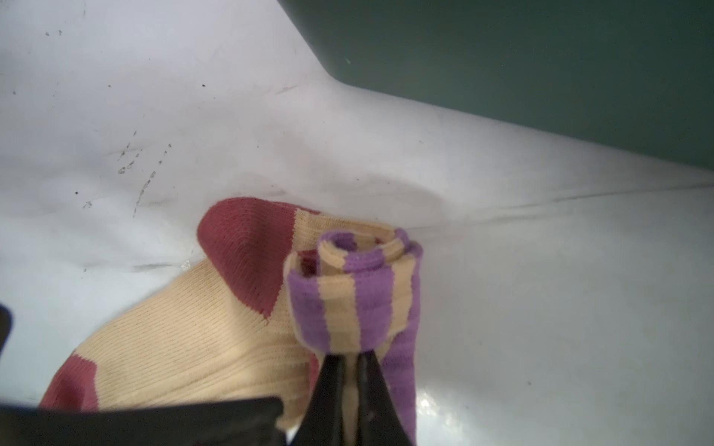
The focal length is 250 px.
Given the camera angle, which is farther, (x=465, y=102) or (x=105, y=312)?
(x=105, y=312)

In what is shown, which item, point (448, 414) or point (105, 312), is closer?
point (448, 414)

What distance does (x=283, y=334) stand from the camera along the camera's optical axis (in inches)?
4.71

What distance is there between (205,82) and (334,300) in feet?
0.464

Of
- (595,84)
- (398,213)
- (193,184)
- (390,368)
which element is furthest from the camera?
(193,184)

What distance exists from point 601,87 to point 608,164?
0.161 ft

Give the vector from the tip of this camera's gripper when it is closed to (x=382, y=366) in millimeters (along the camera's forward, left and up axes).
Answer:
(-5, -13, -1)

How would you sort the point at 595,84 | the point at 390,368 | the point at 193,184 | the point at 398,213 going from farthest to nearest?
1. the point at 193,184
2. the point at 398,213
3. the point at 390,368
4. the point at 595,84

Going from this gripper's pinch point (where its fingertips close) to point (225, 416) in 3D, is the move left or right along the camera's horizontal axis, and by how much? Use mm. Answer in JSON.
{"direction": "left", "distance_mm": 22}

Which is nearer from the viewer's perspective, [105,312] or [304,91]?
[304,91]

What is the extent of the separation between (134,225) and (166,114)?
6.6 centimetres

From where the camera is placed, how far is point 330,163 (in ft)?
0.404

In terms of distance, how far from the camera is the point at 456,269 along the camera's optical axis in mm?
108

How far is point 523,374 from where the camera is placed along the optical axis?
0.101 m

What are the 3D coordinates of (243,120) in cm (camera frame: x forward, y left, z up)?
(13.6, 5.8, 4.6)

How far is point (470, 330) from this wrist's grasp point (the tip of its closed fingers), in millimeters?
54

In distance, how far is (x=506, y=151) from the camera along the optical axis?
0.105 m

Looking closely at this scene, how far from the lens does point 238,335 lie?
0.127 meters

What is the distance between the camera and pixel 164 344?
13.7 cm

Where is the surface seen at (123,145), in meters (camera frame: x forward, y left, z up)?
(0.157, 0.141, 0.039)

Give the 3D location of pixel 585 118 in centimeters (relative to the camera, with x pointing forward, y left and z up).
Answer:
(8.1, -7.7, 2.8)

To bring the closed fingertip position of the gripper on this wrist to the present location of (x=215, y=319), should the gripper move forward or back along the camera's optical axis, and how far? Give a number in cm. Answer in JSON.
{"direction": "forward", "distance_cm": 3.6}

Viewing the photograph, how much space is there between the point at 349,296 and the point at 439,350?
6.5 cm

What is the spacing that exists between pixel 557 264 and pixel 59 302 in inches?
11.02

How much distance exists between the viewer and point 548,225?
100mm

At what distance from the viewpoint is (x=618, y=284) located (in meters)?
0.094

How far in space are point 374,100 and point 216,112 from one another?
0.090m
